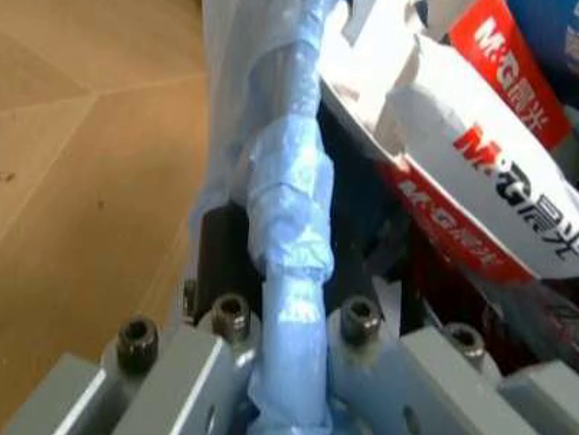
[INFO] the spot at pixel (102,111)/the spot at pixel (378,15) closer to camera: spot at pixel (378,15)
[INFO] far object the spot at pixel (440,218) vs the spot at pixel (81,98): spot at pixel (81,98)
[INFO] closer to camera (the spot at pixel (170,190) vs the spot at pixel (522,144)): spot at pixel (522,144)
[INFO] lens-to-spot at pixel (173,229) distance (mm): 461
[INFO] straight-line distance the spot at pixel (170,190) to the spot at pixel (522,144) (mm): 417
[INFO] measured distance the spot at pixel (173,229) to the spot at pixel (81,98) (mm): 155
[INFO] estimated 3D distance, the spot at pixel (440,218) to the spot at pixel (102,111) (mm): 452
